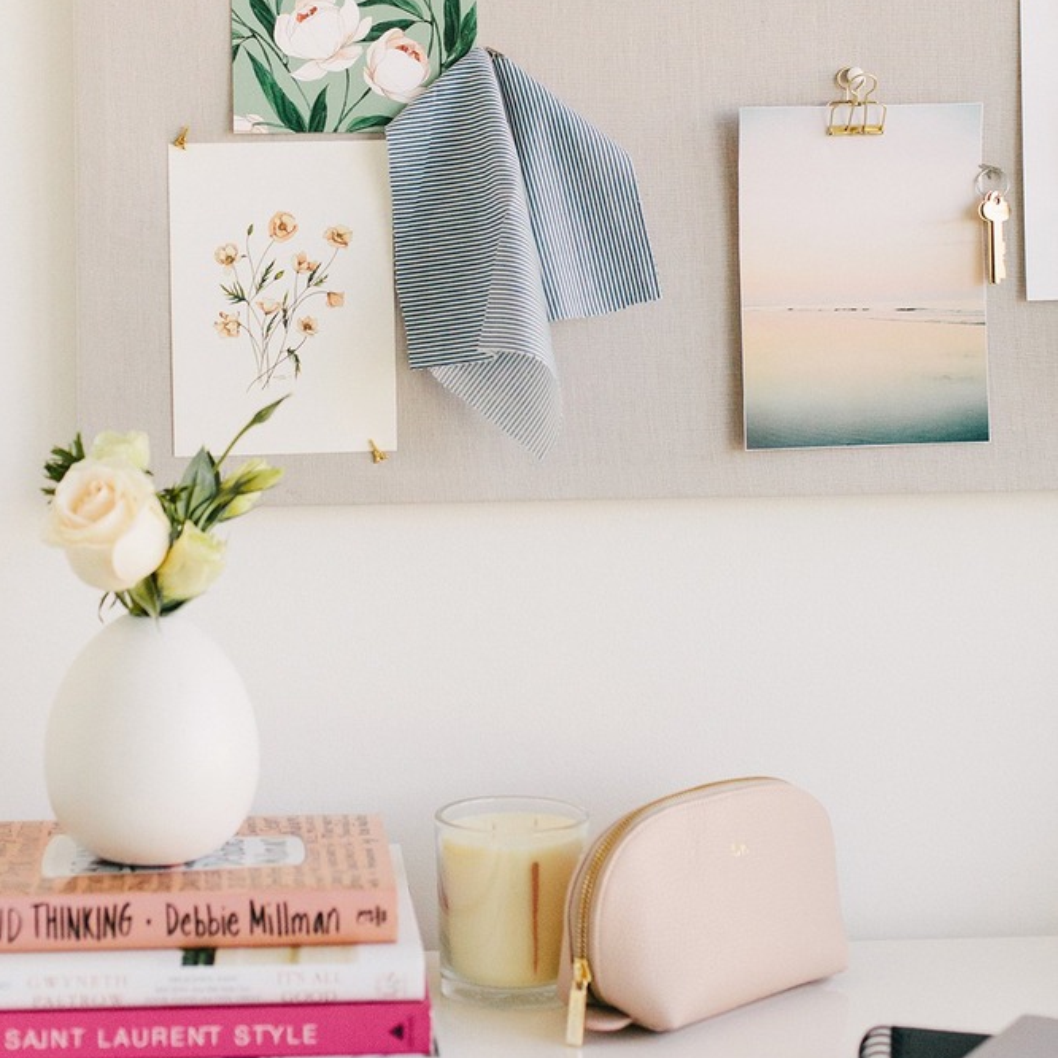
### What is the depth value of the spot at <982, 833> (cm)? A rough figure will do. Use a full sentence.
The depth of the spot at <982, 833> is 150 centimeters.

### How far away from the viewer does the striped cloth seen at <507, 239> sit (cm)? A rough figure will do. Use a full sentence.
The depth of the striped cloth seen at <507, 239> is 140 centimeters.

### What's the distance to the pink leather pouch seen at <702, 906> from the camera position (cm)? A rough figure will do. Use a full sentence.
The range from the camera to the pink leather pouch seen at <702, 906> is 134 centimeters.

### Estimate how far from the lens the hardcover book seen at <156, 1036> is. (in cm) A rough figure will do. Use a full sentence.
Seen from the camera, the hardcover book seen at <156, 1036> lies at a depth of 124 centimeters.

